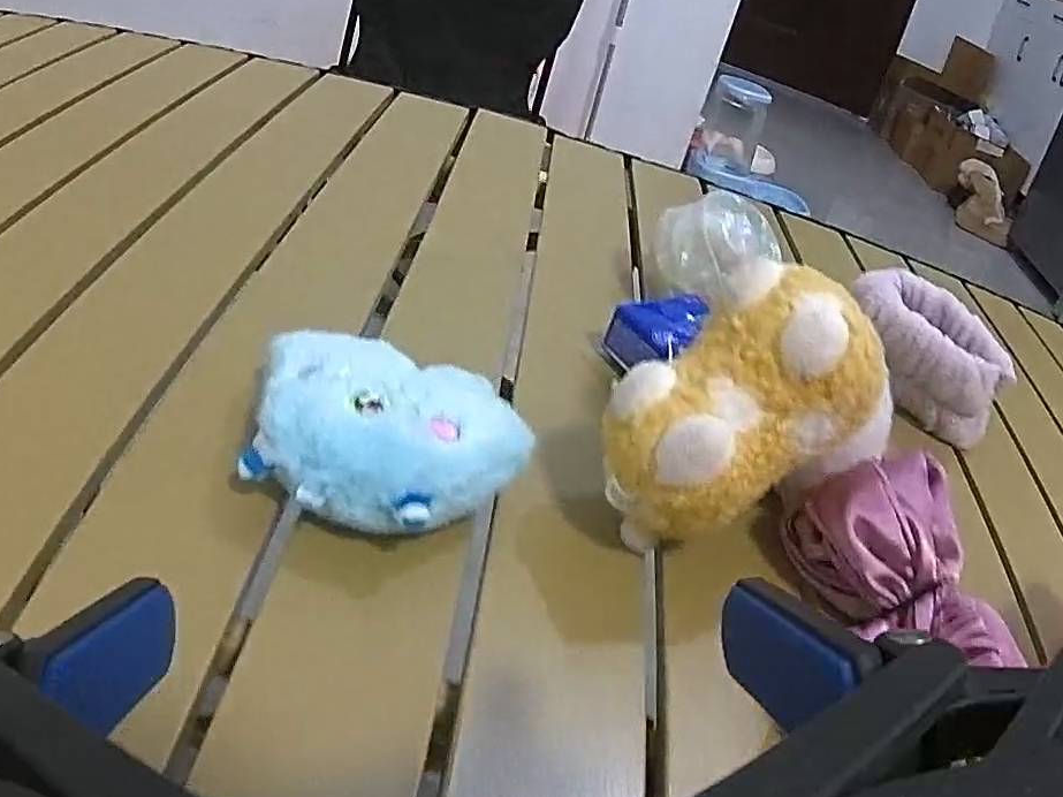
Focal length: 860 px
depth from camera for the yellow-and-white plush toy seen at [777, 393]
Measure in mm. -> 247 millimetres
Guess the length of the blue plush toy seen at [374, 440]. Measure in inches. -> 3.1 inches
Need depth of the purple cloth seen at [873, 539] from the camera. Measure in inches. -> 10.0 inches
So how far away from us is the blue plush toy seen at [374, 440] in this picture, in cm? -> 24.3 centimetres
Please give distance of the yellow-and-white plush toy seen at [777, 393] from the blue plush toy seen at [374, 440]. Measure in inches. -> 4.8 inches
